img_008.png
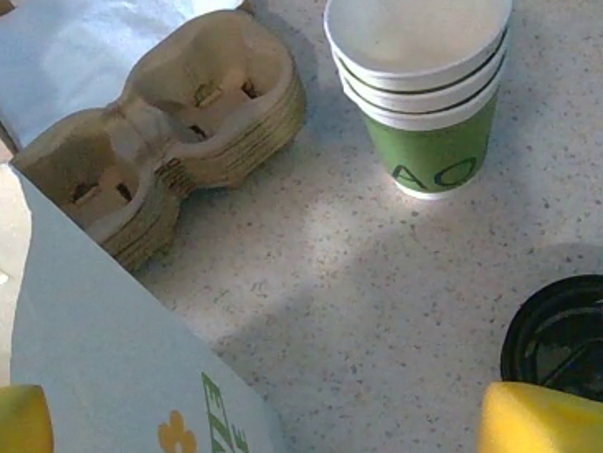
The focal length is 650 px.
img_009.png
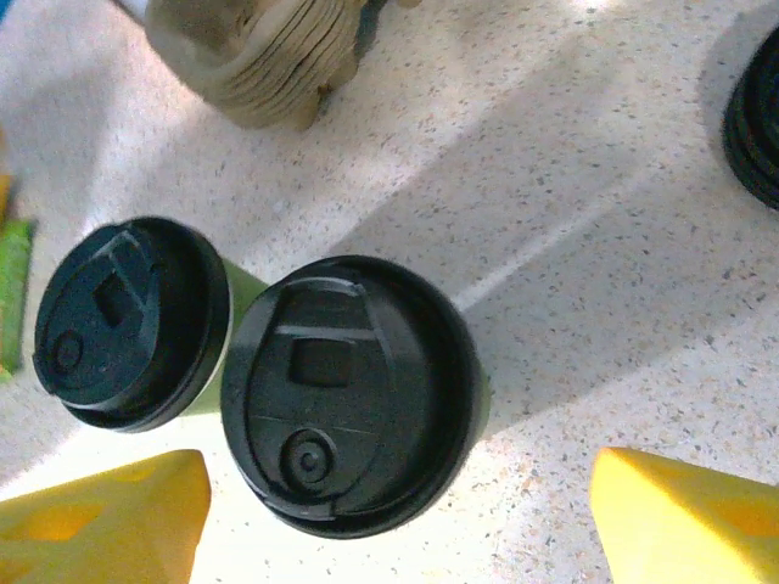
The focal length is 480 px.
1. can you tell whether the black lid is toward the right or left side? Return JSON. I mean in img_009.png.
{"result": "left"}
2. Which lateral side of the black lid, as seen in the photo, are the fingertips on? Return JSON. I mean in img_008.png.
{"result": "left"}
